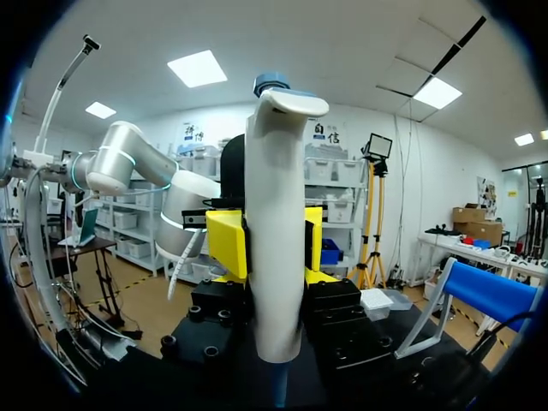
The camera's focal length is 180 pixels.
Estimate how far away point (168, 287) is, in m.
1.735
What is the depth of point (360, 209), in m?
2.115
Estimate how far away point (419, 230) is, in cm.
215.6
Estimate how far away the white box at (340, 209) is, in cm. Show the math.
Real size ~ 22.3 cm
Edges: (340, 200), (340, 223)
Size in the image = 223 - 200 = 23 px
Depth = focal length * real size / size in the image = 180 * 22.3 / 23 = 174.5 cm
